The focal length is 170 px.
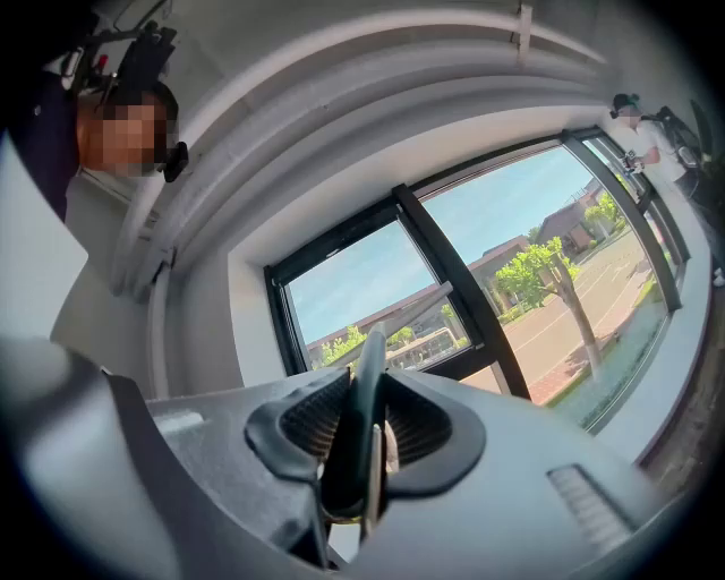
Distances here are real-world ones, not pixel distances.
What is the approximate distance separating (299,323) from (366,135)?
0.94 metres

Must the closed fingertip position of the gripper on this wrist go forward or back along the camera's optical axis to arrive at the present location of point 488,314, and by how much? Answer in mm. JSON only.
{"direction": "forward", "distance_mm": 428}

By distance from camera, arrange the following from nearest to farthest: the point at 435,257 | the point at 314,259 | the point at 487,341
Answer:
the point at 487,341 → the point at 435,257 → the point at 314,259

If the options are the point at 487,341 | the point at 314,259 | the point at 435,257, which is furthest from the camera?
the point at 314,259

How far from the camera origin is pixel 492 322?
0.53 metres

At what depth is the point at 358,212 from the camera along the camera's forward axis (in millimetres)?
830

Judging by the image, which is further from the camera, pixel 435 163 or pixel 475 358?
pixel 435 163

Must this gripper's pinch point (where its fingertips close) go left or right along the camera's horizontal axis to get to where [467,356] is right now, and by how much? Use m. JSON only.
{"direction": "right", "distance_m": 0.371}

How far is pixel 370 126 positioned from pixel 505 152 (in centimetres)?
81.3

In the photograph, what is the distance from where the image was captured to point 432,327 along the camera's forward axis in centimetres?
67.6

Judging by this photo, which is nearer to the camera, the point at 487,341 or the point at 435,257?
the point at 487,341

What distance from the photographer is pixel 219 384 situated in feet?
1.86

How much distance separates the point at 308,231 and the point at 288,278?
0.28 metres

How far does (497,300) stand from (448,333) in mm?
249

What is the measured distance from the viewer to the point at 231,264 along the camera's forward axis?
0.71m

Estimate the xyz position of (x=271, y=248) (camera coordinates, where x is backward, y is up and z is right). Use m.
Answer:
(-0.823, 0.206, -0.503)

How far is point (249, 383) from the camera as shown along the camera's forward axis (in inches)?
22.01

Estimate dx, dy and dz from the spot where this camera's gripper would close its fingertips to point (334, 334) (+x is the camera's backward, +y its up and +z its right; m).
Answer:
(-0.721, -0.176, -0.157)

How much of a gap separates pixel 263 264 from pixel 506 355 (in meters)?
1.21

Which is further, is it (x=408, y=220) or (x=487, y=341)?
(x=408, y=220)

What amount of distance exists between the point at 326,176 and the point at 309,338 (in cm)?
76.4

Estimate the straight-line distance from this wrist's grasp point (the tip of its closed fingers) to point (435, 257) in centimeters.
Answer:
63.7

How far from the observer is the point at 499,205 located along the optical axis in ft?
2.27

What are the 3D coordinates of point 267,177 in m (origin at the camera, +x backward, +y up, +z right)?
(-0.598, 0.468, -0.422)

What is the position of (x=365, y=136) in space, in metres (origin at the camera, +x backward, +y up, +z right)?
(-0.543, 0.586, -0.011)

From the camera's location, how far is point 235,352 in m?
0.57

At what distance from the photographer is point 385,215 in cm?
77.2
